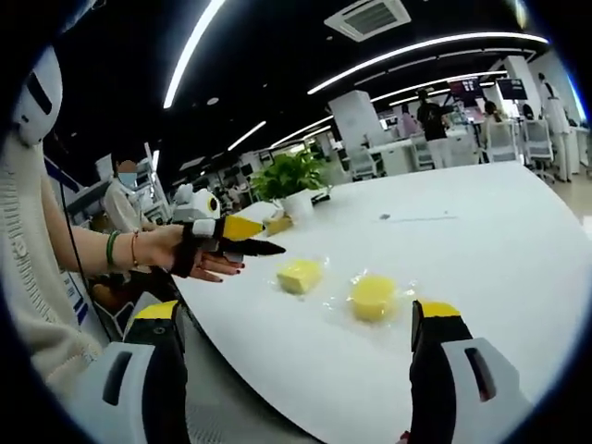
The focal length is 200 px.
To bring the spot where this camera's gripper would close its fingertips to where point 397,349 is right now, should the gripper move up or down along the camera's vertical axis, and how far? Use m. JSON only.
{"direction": "down", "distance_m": 0.126}

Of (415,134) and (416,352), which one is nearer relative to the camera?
(416,352)

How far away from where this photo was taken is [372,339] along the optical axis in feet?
0.774

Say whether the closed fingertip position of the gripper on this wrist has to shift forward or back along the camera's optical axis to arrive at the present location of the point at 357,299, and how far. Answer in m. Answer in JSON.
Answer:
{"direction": "forward", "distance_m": 0.160}

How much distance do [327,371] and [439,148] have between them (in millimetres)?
2951

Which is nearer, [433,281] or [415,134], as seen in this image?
[433,281]

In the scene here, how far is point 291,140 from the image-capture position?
521.1 centimetres

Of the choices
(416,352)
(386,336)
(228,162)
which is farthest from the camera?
(228,162)

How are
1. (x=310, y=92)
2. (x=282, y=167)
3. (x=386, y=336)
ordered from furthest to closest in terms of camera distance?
1. (x=310, y=92)
2. (x=282, y=167)
3. (x=386, y=336)

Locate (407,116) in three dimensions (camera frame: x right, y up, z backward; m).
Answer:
(2.792, 2.611, -3.878)

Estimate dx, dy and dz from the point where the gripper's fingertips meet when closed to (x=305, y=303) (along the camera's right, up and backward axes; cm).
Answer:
(0.6, -12.1, -25.0)

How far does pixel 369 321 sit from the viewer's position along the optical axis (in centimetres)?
27.2

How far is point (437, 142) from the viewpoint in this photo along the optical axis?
81.04 inches

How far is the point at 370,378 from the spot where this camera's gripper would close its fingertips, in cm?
17.9

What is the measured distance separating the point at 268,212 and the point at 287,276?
3.329 ft

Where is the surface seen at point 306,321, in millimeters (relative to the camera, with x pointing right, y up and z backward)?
(17, -191, -329)

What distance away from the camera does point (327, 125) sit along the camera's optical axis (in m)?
5.098

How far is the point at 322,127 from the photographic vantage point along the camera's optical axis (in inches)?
201.85

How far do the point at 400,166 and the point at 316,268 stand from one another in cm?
303.8

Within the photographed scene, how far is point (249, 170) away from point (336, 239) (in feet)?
16.795

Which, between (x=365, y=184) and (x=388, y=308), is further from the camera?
(x=365, y=184)

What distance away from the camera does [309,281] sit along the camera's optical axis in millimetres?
423

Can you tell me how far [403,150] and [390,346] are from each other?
3203 millimetres

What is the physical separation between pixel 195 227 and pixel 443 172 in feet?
3.518

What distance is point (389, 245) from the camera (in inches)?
17.82

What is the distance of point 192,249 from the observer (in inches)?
10.33

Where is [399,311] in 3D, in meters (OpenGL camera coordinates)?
(0.166, -0.151, -0.262)
